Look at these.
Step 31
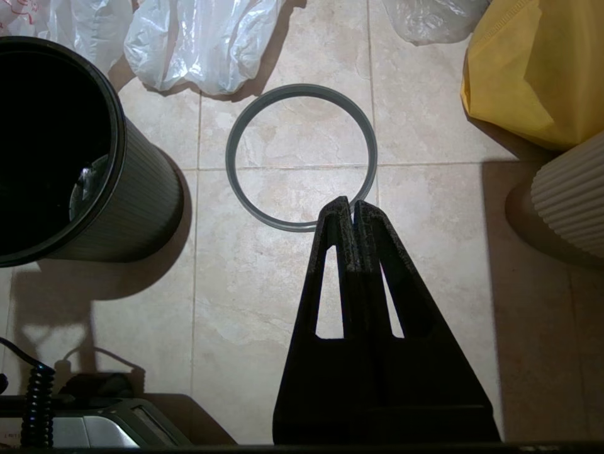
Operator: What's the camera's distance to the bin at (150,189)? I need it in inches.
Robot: 22.0 inches
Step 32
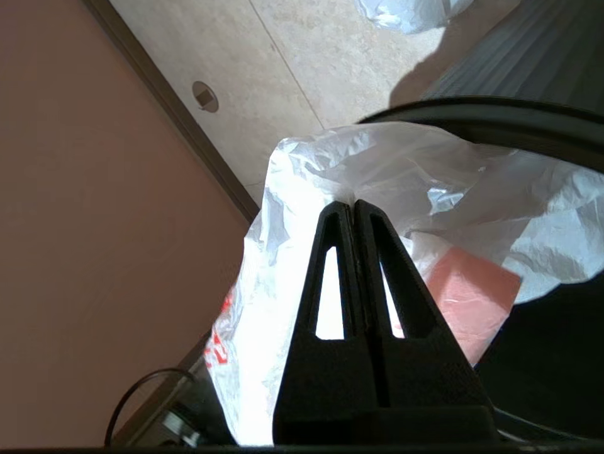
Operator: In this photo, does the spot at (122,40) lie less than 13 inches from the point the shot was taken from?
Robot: no
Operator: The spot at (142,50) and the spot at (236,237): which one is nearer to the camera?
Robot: the spot at (142,50)
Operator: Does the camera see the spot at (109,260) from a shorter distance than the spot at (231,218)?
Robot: yes
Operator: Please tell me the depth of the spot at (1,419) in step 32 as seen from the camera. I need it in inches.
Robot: 26.1 inches
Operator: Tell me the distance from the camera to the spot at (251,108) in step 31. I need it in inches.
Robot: 28.0 inches
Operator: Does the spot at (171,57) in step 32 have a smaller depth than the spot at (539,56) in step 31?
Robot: no
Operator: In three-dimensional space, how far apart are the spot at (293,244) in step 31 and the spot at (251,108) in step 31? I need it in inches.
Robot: 9.8 inches
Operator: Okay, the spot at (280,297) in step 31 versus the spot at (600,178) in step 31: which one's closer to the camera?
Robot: the spot at (600,178) in step 31
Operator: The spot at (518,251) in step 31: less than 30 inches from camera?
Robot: yes
